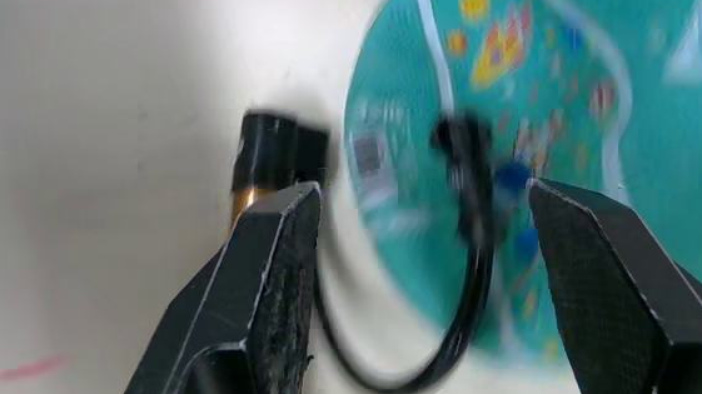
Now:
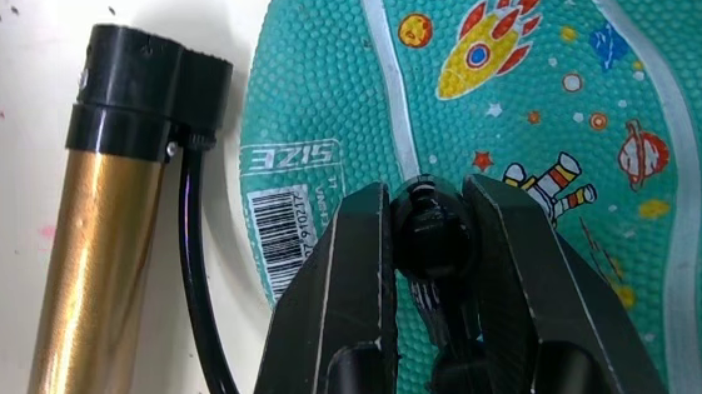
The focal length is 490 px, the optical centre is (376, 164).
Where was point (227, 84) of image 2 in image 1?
[327, 143]
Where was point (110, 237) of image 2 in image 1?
hidden
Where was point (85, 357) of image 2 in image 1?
hidden
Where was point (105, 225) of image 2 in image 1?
hidden
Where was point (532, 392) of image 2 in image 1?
on the gripper
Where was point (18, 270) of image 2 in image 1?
hidden
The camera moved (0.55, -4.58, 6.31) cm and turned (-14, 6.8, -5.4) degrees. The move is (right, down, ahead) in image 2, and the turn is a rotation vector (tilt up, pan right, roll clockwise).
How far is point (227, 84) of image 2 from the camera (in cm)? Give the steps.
In image 1: (327, 143)
Lens distortion: small
Without the rotation = (327, 143) rotated by (14, -6.8, 5.4) degrees = (272, 10)
Shift in y = 10 - 84 = -74 px
Pixels from centre = 10 - 164 = -154 px
Depth = (focal length * move down - pixels from centre * move ahead) / shift = (490 * (-4.58) - (-154) * 6.31) / (-74) = (-2244.2 - (-971.74)) / (-74) = -1272.46 / (-74) = 17.2 cm
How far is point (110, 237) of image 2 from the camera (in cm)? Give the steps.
In image 1: hidden, so can't triangulate
Depth: about 14.6 cm
